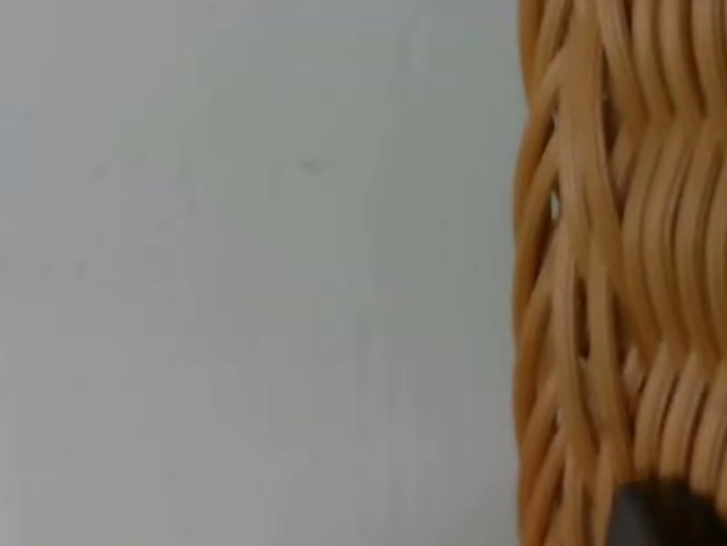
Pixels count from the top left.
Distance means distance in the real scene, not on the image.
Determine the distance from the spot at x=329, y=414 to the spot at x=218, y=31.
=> Around 0.067 meters.
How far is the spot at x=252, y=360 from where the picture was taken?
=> Around 0.185 meters.
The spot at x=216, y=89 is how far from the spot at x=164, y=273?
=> Around 0.031 meters.
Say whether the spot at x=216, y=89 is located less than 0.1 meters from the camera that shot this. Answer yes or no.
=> No.
